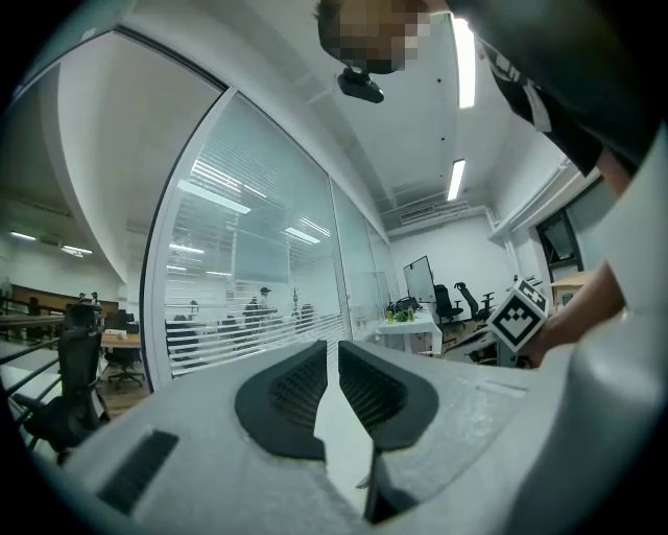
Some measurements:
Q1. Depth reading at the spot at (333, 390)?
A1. 57.9 centimetres

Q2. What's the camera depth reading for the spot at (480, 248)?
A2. 313.6 centimetres

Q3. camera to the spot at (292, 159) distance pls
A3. 96.6 centimetres

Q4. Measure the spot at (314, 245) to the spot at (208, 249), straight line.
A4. 63.8 centimetres

